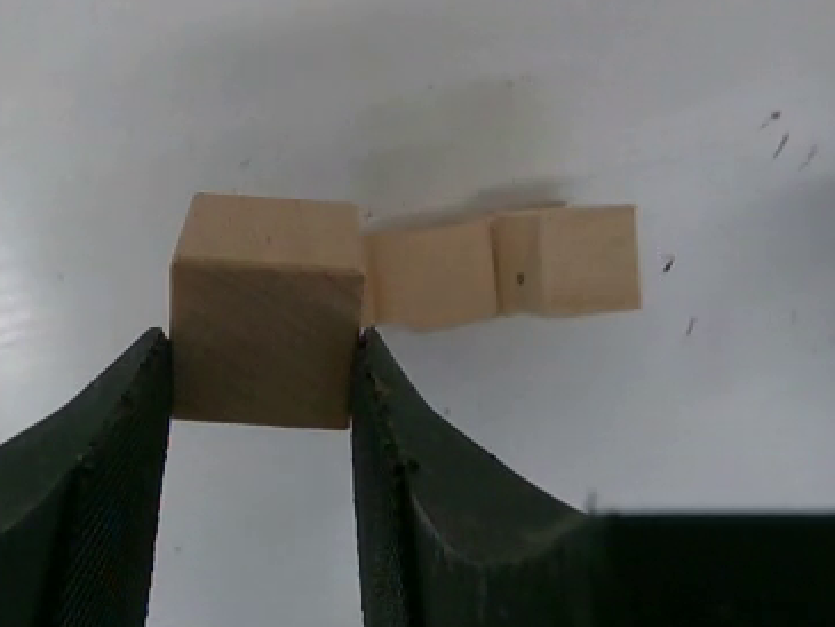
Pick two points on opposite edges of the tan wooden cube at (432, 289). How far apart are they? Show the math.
Physical size ≈ 2.9 cm
Edge pixels: (426, 230), (437, 328)
Size in the image = √((437 - 426)² + (328 - 230)²) = 99 px
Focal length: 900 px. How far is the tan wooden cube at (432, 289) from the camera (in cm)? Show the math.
Depth = focal length × physical size / size in the image = 900 × 2.9 / 99 = 26.4 cm
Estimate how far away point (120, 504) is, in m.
0.105
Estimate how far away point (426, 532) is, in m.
0.070
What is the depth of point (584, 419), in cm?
33.1
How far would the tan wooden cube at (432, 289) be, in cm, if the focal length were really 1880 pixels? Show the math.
Depth = focal length × physical size / size in the image = 1880 × 2.9 / 99 = 55.1 cm
